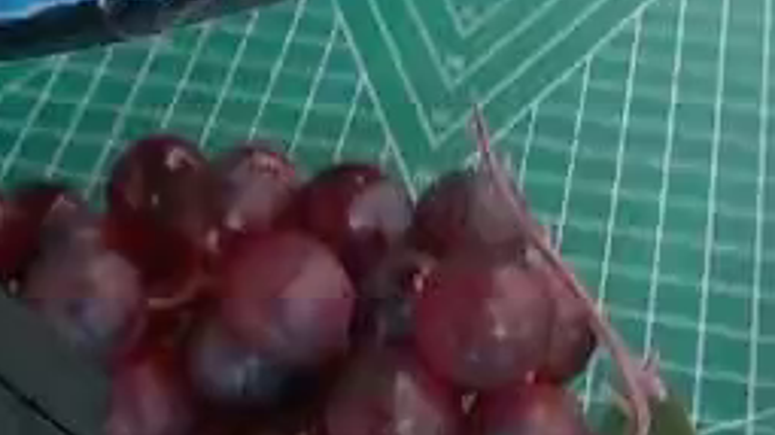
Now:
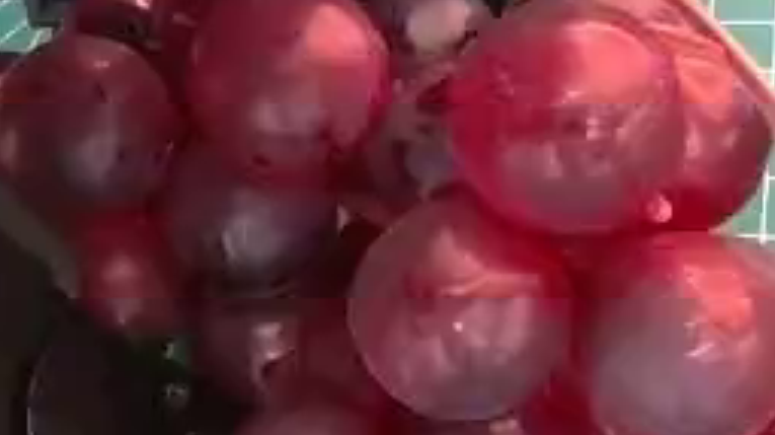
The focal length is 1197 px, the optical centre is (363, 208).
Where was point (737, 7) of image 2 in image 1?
[593, 142]
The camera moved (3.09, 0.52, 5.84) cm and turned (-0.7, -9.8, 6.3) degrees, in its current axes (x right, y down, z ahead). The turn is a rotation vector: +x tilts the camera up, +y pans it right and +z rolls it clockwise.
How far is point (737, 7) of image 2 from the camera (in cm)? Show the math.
In image 1: (593, 142)
Lens distortion: small
With the camera's turn undone = (593, 142) rotated by (0.7, 9.8, -6.3) degrees = (805, 86)
Shift in y = 86 − 7 = 79 px
Pixels from centre = 86 − 208 = -122 px
Depth = (focal length × move down − pixels from centre × move ahead) / shift = (1197 × 0.52 − (-122) × 5.84) / 79 = (622.44 − (-712.48)) / 79 = 1334.92 / 79 = 16.9 cm
